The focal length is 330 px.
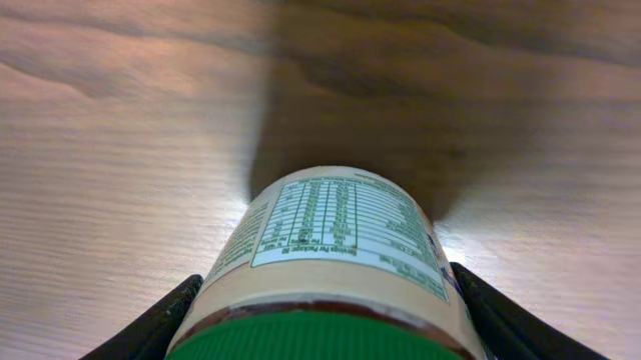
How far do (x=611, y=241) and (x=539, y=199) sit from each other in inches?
1.07

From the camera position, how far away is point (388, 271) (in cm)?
6.4

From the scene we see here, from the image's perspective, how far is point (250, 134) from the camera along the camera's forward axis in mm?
109

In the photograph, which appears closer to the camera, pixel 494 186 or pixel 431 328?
pixel 431 328

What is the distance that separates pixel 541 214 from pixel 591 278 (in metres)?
0.031

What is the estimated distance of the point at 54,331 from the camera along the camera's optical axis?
17.3 centimetres

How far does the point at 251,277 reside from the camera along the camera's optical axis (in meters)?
0.066

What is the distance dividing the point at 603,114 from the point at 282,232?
0.093 metres

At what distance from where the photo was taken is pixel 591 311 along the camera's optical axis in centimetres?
11.2

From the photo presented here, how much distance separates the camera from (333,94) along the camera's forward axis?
0.325ft

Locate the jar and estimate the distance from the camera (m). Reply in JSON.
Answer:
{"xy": [336, 241], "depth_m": 0.070}

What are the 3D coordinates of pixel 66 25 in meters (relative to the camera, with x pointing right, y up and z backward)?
(-0.082, 0.050, -0.105)

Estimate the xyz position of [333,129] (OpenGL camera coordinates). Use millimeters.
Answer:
(5, 16, -103)

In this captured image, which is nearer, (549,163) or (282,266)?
(282,266)

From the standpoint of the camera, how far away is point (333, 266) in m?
0.064

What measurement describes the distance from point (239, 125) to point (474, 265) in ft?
0.309

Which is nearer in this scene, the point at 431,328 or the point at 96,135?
the point at 431,328

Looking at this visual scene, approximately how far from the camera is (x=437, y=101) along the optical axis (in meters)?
0.095
